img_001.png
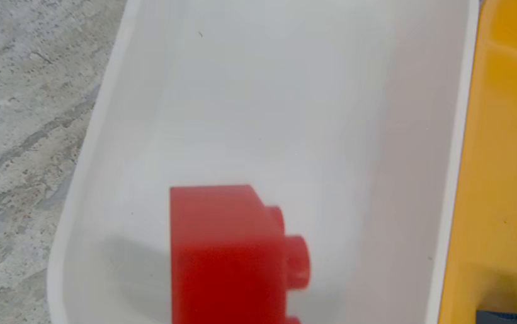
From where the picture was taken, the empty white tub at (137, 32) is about 18.4 cm away.
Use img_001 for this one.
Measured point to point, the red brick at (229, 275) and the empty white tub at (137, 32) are 14.2 cm apart.
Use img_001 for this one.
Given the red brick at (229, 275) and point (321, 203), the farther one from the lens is point (321, 203).
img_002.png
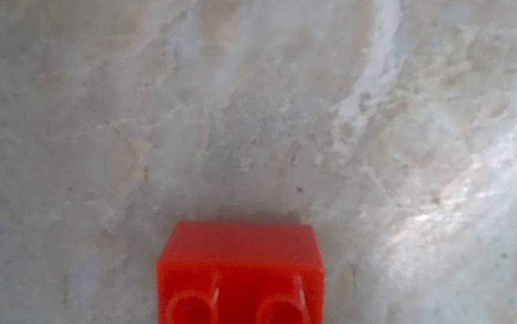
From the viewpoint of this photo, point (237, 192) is 10.1 cm away.
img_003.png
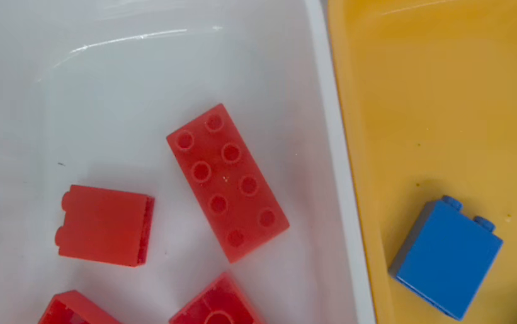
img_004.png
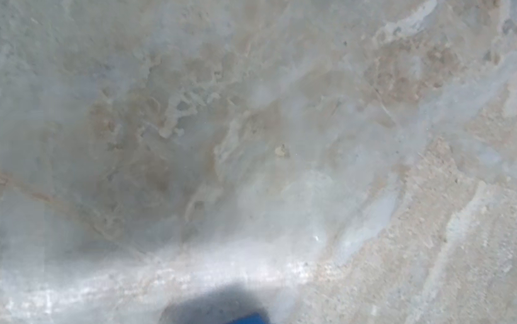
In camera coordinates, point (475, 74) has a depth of 18.8 cm.
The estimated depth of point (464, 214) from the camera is 19.7 cm.
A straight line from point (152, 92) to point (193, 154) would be 2.6 cm long.
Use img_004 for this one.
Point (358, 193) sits 17.9 cm from the camera.
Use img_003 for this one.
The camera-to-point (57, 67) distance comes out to 22.2 cm.
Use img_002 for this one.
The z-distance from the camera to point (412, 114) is 9.6 cm.
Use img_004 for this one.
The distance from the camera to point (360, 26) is 16.9 cm.
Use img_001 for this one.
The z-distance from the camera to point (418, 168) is 22.1 cm.
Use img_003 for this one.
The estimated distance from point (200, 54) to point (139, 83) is 3.5 cm.
